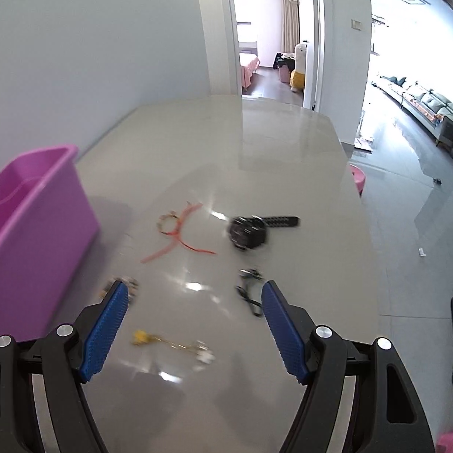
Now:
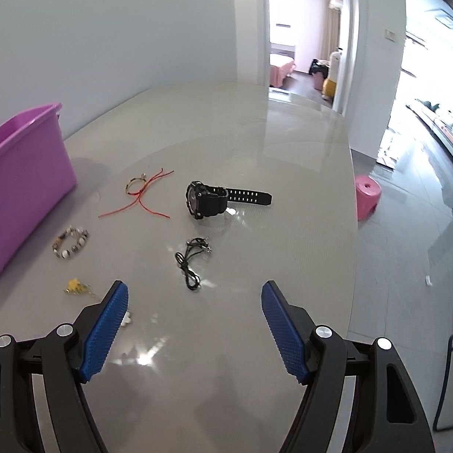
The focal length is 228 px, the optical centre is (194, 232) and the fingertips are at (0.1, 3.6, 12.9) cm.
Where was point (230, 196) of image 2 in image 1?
[266, 224]
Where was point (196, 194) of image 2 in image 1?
[243, 230]
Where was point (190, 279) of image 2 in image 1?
[256, 308]
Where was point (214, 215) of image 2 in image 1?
[257, 245]
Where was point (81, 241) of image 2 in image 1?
[133, 290]
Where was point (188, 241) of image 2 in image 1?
[242, 274]
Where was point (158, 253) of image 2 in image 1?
[215, 290]
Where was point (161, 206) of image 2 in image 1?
[202, 243]
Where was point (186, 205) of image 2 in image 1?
[229, 239]
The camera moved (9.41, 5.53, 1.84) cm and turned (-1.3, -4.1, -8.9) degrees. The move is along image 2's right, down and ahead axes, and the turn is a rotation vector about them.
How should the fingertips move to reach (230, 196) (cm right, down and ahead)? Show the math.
In image 1: (266, 224)
Lens distortion: small
Corrected for the turn = (266, 224) rotated by (1.3, 4.1, 8.9) degrees = (285, 231)
Disparity in x = 285 - 230 = 55 px
Pixels from centre = 285 - 194 = 91 px
Depth = (focal length · move right - pixels from centre · move ahead) / disparity = (228 · 9.41 - 91 · 1.84) / 55 = (2145.48 - 167.44) / 55 = 1978.04 / 55 = 36.0 cm
Right of the camera ≈ 5.8 cm
Down from the camera ≈ -5.8 cm
Offset = (right, down, depth) - fingertips = (5.8, -5.8, 36.0) - (0.1, 3.6, 12.9) = (5.7, -9.4, 23.1) cm
Would the fingertips close on that exact spot? no
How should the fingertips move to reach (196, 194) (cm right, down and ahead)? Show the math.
In image 1: (243, 230)
Lens distortion: small
Corrected for the turn = (243, 230) rotated by (1.3, 4.1, 8.9) degrees = (260, 234)
Disparity in x = 260 - 196 = 64 px
Pixels from centre = 260 - 194 = 66 px
Depth = (focal length · move right - pixels from centre · move ahead) / disparity = (228 · 9.41 - 66 · 1.84) / 64 = (2145.48 - 121.44) / 64 = 2024.04 / 64 = 31.6 cm
Right of the camera = (x - centre x) · depth / focal length = (196 - 194) · 31.6 / 228 = 0.3 cm
Down from the camera = (y - centre y) · depth / focal length = (194 - 232) · 31.6 / 228 = -5.3 cm
Offset = (right, down, depth) - fingertips = (0.3, -5.3, 31.6) - (0.1, 3.6, 12.9) = (0.2, -8.9, 18.7) cm
Would the fingertips close on that exact spot? no
